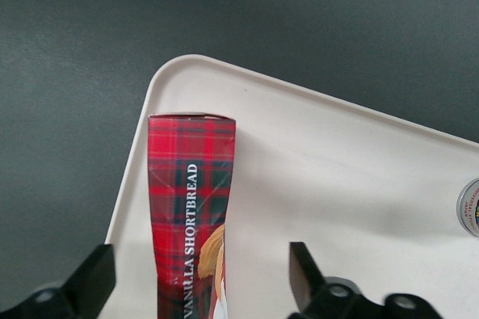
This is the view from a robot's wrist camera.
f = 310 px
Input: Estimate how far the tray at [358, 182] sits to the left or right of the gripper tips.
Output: 0.125 m right
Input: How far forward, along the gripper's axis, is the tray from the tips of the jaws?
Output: 0.097 m
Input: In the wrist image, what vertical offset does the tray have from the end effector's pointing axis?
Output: 0.006 m up
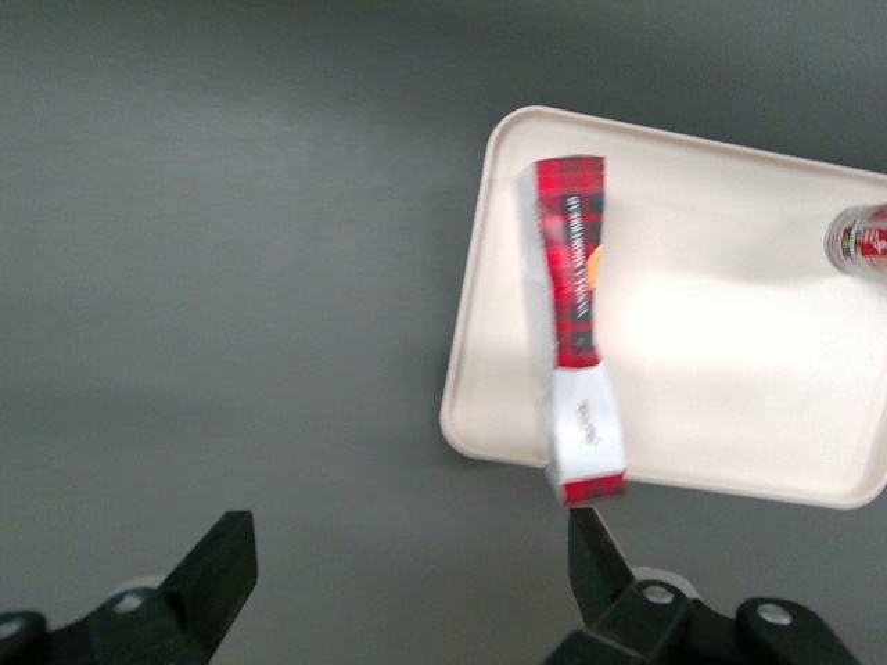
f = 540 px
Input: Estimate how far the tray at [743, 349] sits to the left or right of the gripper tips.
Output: 0.251 m right
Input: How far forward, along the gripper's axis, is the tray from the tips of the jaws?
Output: 0.268 m
